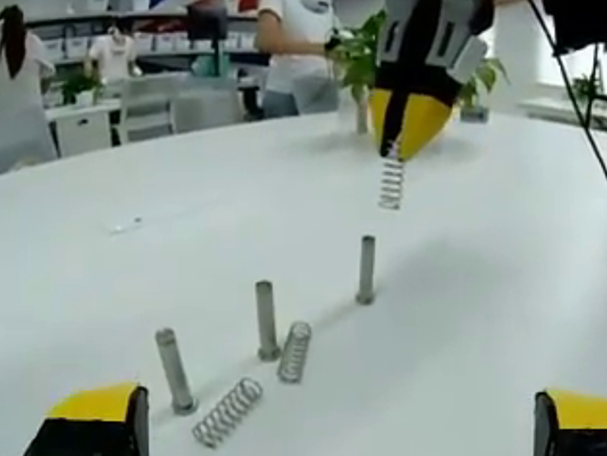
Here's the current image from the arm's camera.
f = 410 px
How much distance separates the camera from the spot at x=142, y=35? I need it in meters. 4.60 m
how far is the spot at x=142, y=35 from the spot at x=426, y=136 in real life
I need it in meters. 5.43 m
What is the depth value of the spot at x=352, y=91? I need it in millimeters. 1011 mm
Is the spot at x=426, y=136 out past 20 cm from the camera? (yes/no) Yes
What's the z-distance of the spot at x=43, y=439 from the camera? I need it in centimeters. 7 cm
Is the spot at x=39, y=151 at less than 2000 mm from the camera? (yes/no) Yes
